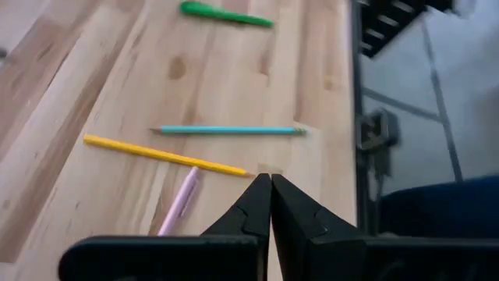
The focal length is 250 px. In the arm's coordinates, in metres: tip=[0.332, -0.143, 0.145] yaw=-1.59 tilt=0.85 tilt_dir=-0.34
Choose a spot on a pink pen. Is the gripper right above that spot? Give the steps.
Pink pen: at (180, 202)
Going straight down, the gripper lands at: (208, 228)
Gap right in the image ~ -0.029 m
Gap up in the image ~ 0.023 m
Image right, in the arm's axes = (cos(yaw), sin(yaw)) = (cos(-1.59), sin(-1.59)) = (-0.019, -1.000)
Image up, in the arm's axes = (-sin(yaw), cos(yaw)) = (1.000, -0.019)
Move = gap right * image right + gap up * image up = -0.029 * (-0.019, -1.000) + 0.023 * (1.000, -0.019) = (0.024, 0.029) m
Goal = tip + move = (0.332, -0.143) + (0.024, 0.029) = (0.356, -0.114) m
Length of the move = sqrt(0.024**2 + 0.029**2) = 0.038 m
Lined up (within 0.02 m)? 0.038 >= 0.02, so no
